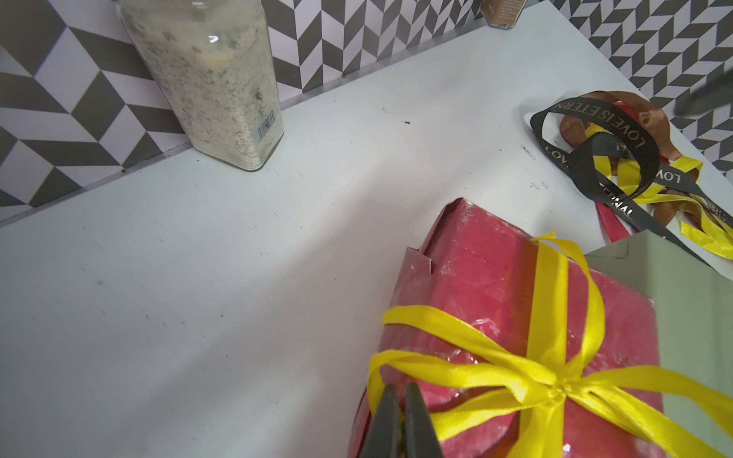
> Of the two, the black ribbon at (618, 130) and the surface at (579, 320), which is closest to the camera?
The surface at (579, 320).
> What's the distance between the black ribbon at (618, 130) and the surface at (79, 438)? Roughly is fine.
0.46 metres.
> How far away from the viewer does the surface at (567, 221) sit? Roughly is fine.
0.27 metres.
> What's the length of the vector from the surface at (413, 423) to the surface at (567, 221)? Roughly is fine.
0.28 metres.
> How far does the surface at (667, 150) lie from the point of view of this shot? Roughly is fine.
0.30 metres.
